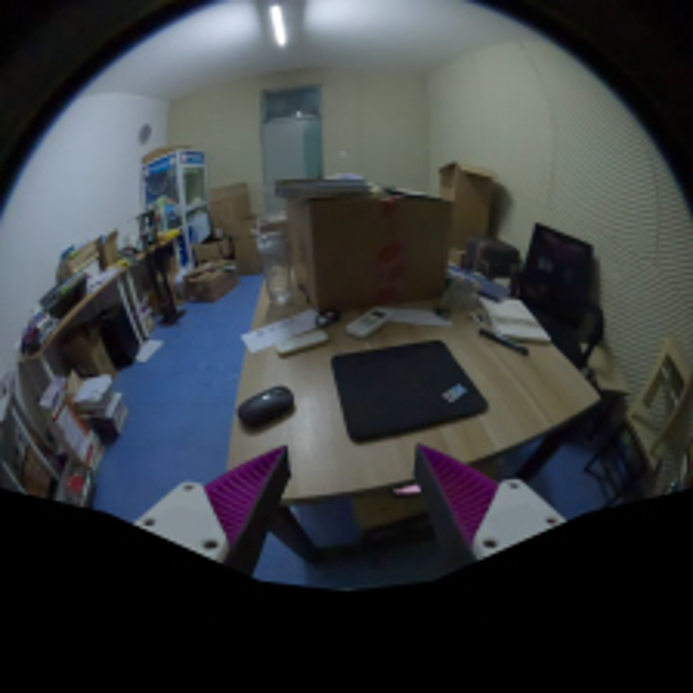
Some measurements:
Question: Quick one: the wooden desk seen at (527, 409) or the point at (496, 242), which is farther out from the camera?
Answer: The point at (496, 242) is deeper.

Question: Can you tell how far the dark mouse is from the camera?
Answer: It's about 42.6cm away.

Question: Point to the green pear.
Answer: No green pear in view, so I can't say.

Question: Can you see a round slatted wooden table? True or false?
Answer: false

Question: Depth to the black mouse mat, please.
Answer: Maybe 48.0cm.

